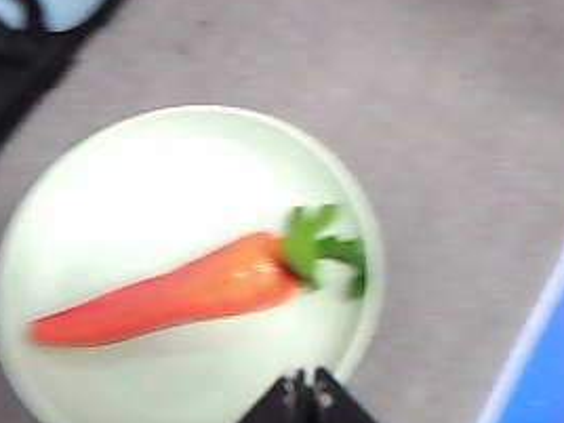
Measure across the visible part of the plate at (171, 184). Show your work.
Real size ~ 20.5 cm
Edge pixels: (6, 375), (354, 182)
Size in pixels = sqrt((354 - 6)**2 + (375 - 182)**2) = 398 px
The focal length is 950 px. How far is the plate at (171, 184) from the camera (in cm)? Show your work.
Depth = focal length * real size / size in pixels = 950 * 20.5 / 398 = 48.9 cm
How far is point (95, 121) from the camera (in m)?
0.567
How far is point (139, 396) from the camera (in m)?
0.487
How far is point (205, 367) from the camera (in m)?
0.490
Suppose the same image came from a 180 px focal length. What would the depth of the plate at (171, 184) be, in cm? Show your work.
Depth = focal length * real size / size in pixels = 180 * 20.5 / 398 = 9.3 cm
